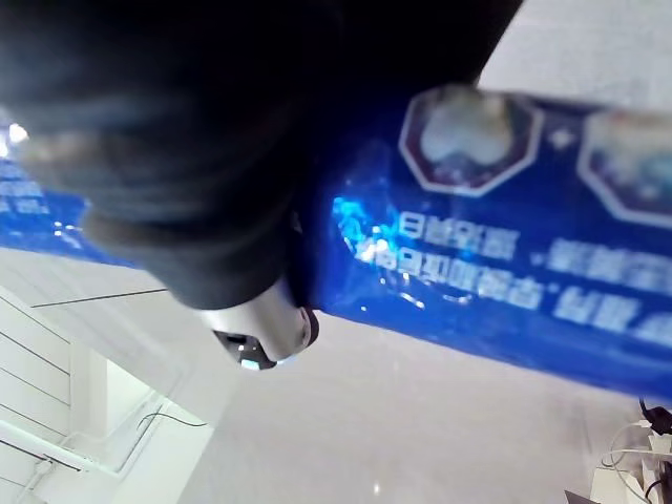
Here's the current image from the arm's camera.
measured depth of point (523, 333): 6.3 cm.
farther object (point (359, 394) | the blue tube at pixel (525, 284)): Point (359, 394).
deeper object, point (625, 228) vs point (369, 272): Point (369, 272).
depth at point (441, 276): 6.5 cm.
